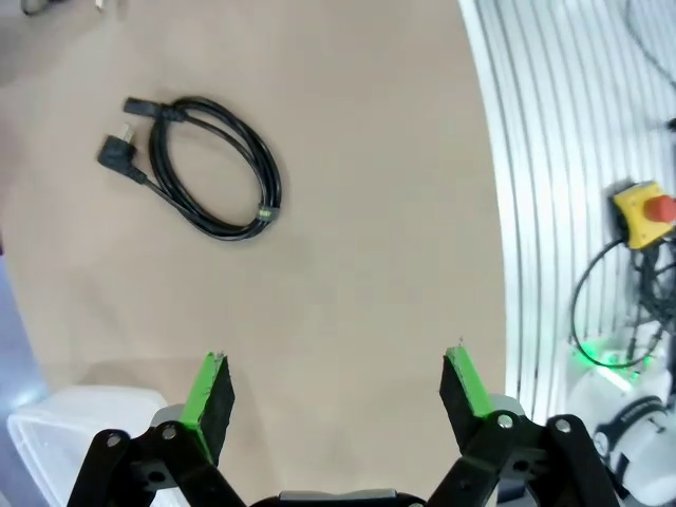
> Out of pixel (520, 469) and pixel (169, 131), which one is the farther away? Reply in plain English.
Pixel (169, 131) lies farther out.
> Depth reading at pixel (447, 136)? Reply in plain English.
Looks like 12.8 inches.
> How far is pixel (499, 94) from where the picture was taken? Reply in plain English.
Looks like 17.6 inches.
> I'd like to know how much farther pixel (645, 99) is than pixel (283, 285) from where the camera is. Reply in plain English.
That's about 2.6 inches.
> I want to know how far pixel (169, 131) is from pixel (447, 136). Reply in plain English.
That's roughly 10.4 inches.
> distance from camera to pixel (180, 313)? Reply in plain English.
14.7 inches from the camera.
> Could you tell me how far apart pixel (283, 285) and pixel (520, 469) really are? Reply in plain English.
About 11.5 inches apart.
